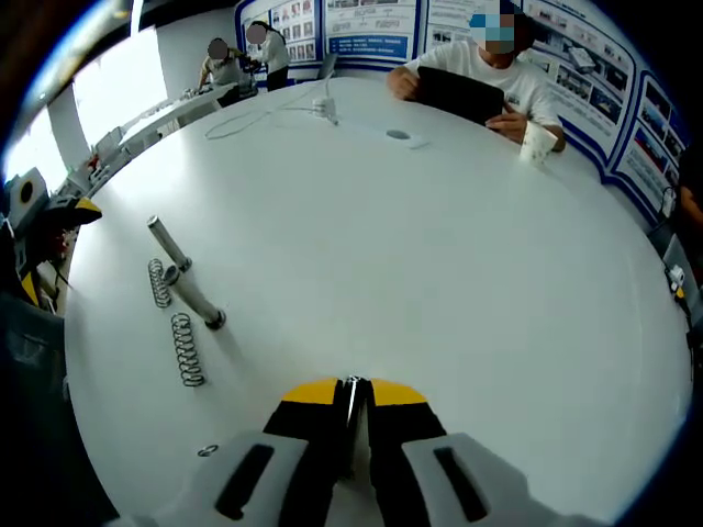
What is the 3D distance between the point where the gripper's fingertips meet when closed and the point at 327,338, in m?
0.031

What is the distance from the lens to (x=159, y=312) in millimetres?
140

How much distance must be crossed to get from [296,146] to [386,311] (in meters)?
0.275

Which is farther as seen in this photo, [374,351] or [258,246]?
[258,246]

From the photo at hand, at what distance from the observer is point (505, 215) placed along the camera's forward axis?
0.214 m

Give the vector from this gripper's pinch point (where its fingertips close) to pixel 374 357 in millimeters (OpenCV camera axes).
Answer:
(7, -10, 5)

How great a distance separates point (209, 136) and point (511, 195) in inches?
22.78

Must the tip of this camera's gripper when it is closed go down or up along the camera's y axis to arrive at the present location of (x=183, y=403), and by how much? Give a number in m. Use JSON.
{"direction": "down", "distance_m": 0.026}

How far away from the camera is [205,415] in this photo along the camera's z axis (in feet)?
0.333

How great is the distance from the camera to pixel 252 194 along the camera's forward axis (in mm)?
224

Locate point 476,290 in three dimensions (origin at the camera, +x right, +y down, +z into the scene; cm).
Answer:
(9.2, 1.5, 15.9)

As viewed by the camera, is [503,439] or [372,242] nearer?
[503,439]

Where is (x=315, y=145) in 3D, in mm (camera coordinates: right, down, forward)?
(-57, -181, 295)

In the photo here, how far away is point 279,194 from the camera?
222 mm

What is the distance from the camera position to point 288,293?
0.156 m

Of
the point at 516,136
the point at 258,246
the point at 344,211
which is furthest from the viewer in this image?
the point at 516,136

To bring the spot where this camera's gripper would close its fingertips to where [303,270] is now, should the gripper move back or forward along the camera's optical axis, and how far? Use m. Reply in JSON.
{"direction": "forward", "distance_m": 0.041}

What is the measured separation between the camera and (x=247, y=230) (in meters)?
0.192

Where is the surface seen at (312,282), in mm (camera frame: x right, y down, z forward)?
(-30, 8, 161)

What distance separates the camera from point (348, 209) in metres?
0.208

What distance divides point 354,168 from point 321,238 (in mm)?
118

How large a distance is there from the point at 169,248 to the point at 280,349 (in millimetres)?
125

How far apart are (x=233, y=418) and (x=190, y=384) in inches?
1.55

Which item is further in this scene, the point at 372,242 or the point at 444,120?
the point at 444,120

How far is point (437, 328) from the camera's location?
0.141 m

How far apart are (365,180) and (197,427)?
0.268m

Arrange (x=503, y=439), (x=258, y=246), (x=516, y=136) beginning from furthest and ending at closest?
(x=516, y=136)
(x=258, y=246)
(x=503, y=439)
